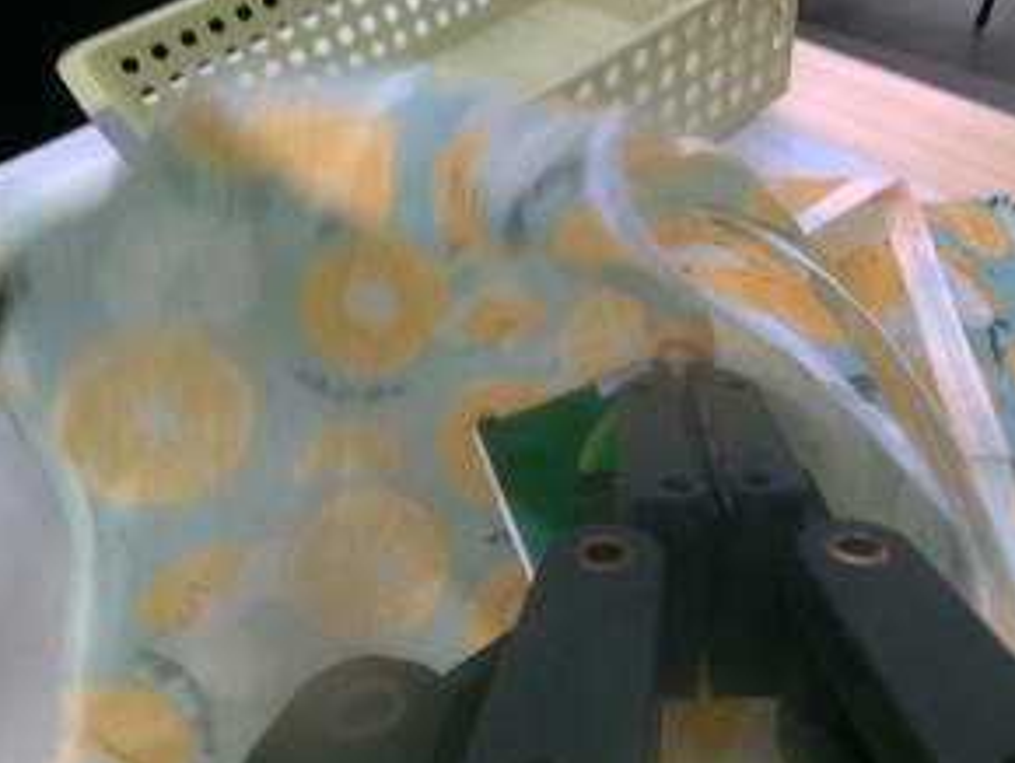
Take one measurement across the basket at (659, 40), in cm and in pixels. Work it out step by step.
True span ≈ 32.9 cm
Opposite edges: (60, 60), (792, 43)
Span in the image = √((792 − 60)² + (60 − 43)²) = 732 px
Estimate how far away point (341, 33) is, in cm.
41.0
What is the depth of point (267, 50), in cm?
38.6
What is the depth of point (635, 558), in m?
0.070
